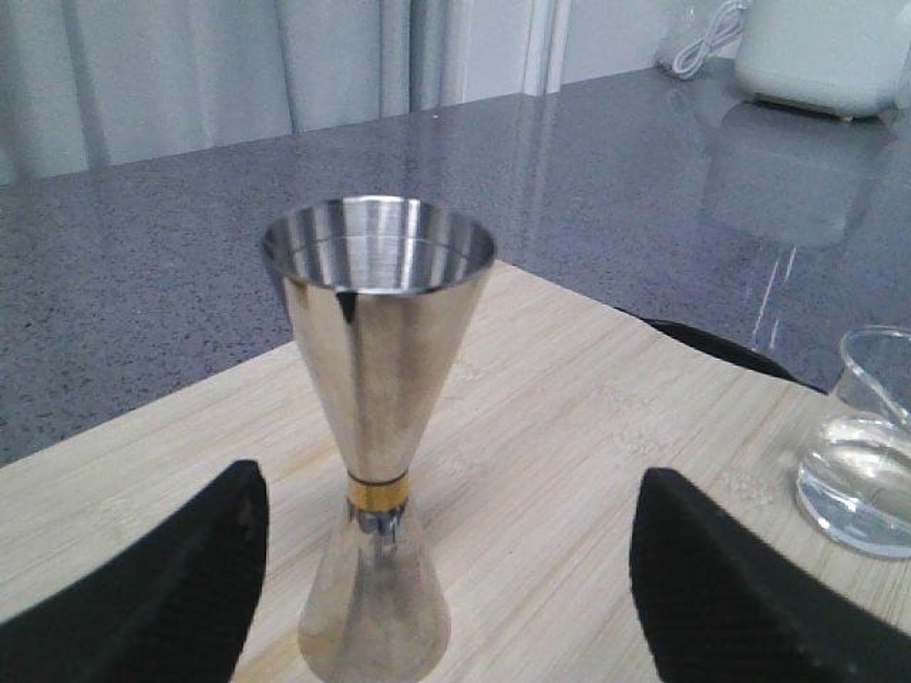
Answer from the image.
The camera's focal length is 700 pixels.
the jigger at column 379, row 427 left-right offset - left by 1.5 centimeters
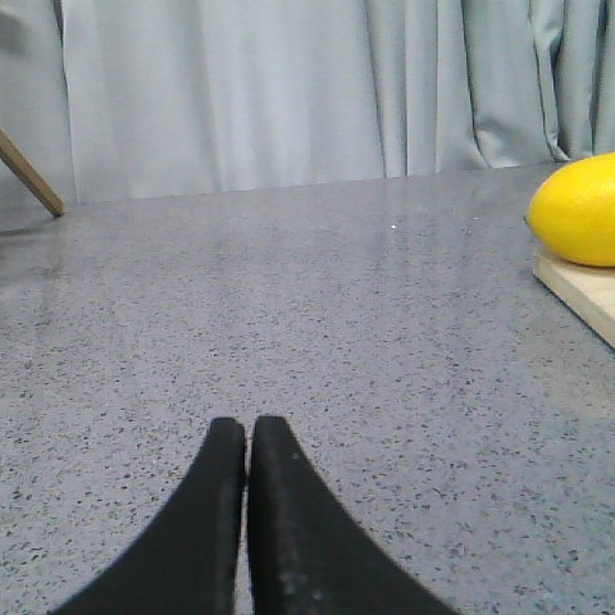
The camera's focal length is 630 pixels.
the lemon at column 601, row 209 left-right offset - right by 19.8 centimeters
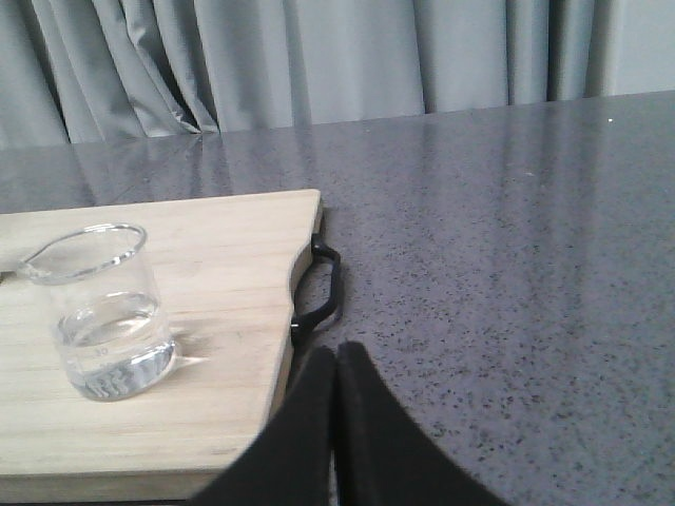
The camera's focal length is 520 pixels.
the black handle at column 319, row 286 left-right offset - left by 1.2 centimeters
